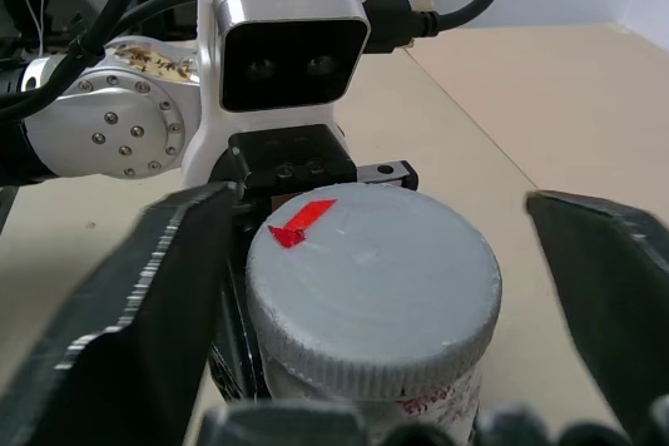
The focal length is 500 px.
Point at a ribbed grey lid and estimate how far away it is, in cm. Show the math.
Pixel: (372, 280)
Opposite edges: (248, 291), (500, 291)
Apparent size = 500 - 248 = 252 px
Real size ≈ 4.4 cm
Depth = focal length * real size / apparent size = 500 * 4.4 / 252 = 8.7 cm
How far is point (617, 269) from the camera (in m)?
0.073
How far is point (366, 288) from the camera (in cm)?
8.6
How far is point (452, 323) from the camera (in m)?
0.081
